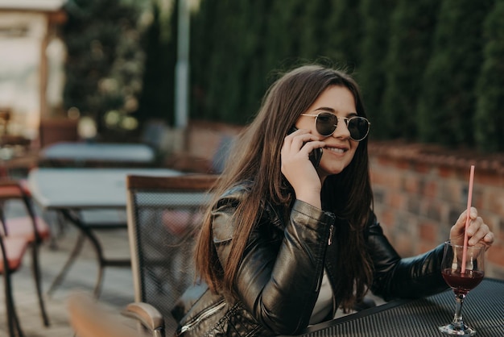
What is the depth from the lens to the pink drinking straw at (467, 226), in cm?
173.6
